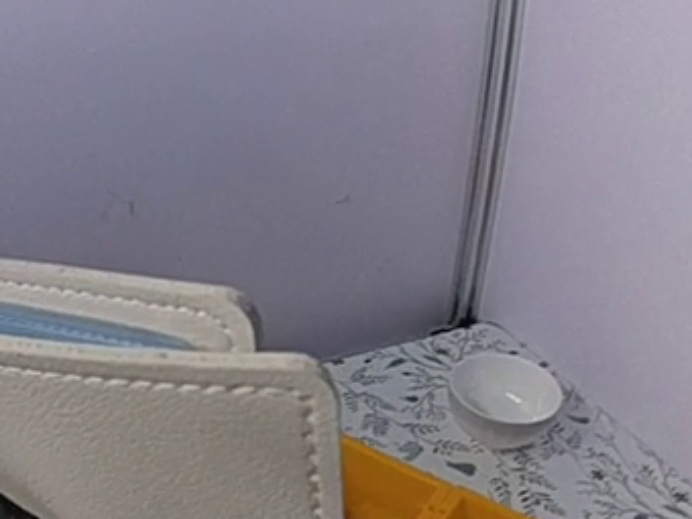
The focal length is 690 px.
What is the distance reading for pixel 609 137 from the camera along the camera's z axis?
2.276 feet

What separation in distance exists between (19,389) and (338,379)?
0.716m

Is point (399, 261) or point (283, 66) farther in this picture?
point (399, 261)

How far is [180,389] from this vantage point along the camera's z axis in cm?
7.3

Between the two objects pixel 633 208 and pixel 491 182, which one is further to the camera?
pixel 491 182

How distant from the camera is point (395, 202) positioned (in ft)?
2.774

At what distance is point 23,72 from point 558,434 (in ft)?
2.157

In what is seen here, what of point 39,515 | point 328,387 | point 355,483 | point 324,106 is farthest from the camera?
point 324,106

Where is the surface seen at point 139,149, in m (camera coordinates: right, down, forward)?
(-0.206, -0.111, 0.668)

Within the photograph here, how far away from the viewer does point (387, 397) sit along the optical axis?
2.496 ft

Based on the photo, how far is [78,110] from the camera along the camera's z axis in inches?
24.48

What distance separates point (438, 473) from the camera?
2.142ft

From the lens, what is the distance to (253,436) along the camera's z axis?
7.4 cm

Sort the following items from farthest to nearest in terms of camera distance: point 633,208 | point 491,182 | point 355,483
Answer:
1. point 491,182
2. point 633,208
3. point 355,483

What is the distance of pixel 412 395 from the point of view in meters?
0.764

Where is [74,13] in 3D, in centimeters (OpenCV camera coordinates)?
(-24.9, -22.9, 58.0)

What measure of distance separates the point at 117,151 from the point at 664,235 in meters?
0.552

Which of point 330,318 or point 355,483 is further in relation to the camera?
point 330,318

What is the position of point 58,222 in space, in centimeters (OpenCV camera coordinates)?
(-28.9, -3.8, 65.7)

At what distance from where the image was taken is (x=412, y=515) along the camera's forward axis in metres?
0.549

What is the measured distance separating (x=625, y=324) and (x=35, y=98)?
645mm

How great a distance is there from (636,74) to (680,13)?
0.085 m

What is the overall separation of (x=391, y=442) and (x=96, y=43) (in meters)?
0.489
